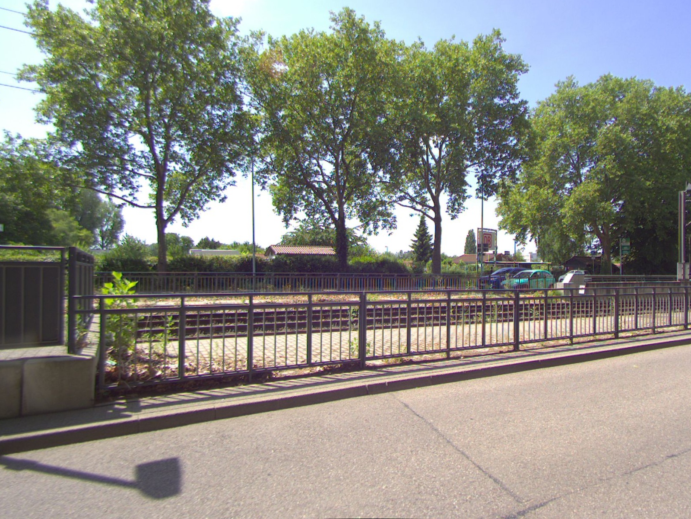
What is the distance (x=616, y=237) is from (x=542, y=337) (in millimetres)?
49627

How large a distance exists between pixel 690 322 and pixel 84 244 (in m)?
48.6

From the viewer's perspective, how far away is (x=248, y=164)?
3340 cm

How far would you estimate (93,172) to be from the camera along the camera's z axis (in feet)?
74.0

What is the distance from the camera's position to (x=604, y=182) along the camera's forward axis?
157 feet

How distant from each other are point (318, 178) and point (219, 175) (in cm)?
763

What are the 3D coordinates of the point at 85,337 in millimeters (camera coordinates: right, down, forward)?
(-2829, 824, 4853)

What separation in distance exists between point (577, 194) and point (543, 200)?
348 cm

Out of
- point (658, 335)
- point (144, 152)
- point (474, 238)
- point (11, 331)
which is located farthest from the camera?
point (474, 238)

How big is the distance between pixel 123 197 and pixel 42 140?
4879 millimetres

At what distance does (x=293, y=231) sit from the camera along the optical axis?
49.7 m

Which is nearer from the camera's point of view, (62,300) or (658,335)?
(62,300)

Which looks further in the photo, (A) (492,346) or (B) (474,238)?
(B) (474,238)

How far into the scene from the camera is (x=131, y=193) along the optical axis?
1124 inches

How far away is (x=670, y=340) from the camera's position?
7.84m

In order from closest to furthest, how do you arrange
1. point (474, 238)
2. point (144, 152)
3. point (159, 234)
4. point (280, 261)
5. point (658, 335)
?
point (658, 335)
point (144, 152)
point (159, 234)
point (280, 261)
point (474, 238)

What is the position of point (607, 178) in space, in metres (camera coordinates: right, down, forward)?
(29.83, -8.81, 46.47)

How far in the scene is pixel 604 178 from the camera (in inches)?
1888

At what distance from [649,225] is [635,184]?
20.3 feet

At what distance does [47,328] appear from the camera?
399 centimetres

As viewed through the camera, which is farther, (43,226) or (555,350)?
(43,226)

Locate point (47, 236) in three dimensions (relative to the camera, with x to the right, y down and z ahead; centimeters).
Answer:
(-4661, -339, 7018)

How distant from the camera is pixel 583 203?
134ft
